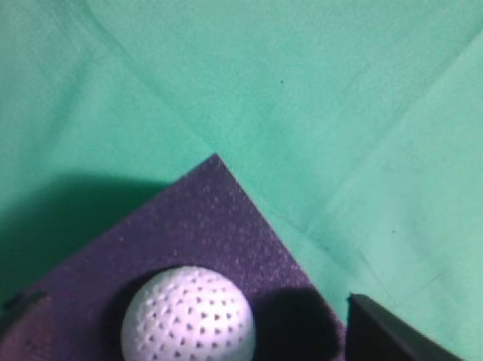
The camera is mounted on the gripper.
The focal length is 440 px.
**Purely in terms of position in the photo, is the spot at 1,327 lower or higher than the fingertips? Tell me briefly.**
The spot at 1,327 is lower in the photo.

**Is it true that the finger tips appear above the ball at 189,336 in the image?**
Yes.

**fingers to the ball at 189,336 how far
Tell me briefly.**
From the end effector fingertips to the ball at 189,336 it is 1.3 cm.

